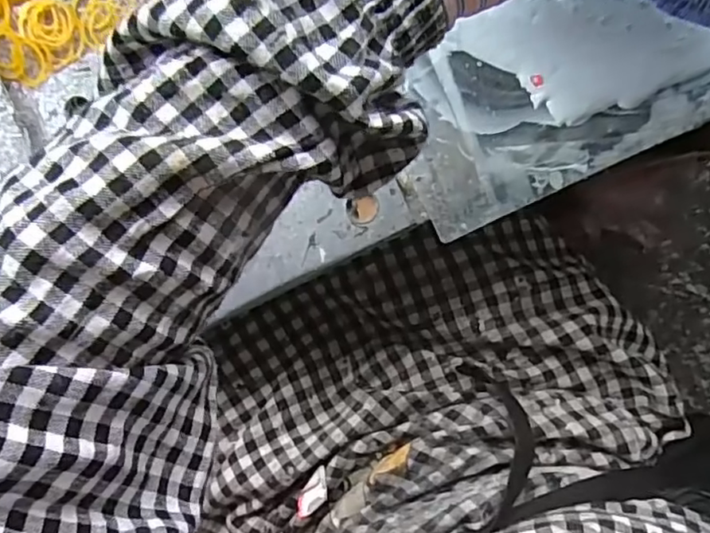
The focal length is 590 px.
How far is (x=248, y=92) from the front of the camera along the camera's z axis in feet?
0.603

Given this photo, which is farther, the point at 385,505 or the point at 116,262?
the point at 385,505

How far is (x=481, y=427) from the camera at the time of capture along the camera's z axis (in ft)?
1.252

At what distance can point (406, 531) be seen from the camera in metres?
0.350

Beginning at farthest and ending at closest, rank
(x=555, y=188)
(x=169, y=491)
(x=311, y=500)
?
(x=311, y=500)
(x=555, y=188)
(x=169, y=491)

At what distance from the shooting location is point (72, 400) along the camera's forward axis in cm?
16.9

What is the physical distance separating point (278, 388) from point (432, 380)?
4.48 inches

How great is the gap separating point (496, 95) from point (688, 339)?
811 mm

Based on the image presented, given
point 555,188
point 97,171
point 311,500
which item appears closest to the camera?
point 97,171

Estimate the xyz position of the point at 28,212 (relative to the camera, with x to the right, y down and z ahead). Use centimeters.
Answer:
(-9.3, -1.5, 16.6)

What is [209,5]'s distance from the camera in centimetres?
17.6

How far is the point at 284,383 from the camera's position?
1.449 feet

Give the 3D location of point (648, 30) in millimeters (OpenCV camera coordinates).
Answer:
(159, -128, 336)

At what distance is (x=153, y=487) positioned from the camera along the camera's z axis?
205 millimetres

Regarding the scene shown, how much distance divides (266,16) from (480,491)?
298 mm

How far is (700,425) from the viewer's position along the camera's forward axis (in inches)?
17.15

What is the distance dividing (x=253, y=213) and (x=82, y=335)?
0.221ft

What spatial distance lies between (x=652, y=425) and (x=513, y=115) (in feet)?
0.757

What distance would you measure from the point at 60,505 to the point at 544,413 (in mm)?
303

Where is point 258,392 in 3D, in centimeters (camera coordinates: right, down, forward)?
(-7.4, 9.6, 44.5)

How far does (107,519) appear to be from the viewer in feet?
0.611

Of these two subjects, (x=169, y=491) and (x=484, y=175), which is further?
(x=484, y=175)

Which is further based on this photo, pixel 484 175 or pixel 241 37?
pixel 484 175
